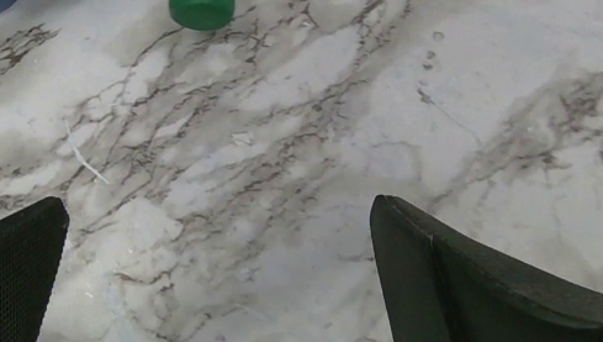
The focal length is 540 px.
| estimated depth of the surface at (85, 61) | 272 millimetres |
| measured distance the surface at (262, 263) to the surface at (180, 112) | 88 millimetres |
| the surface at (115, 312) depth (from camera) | 255 millimetres |
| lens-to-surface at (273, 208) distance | 273 millimetres |
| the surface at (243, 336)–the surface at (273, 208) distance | 64 millimetres |
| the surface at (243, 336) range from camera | 261 millimetres |
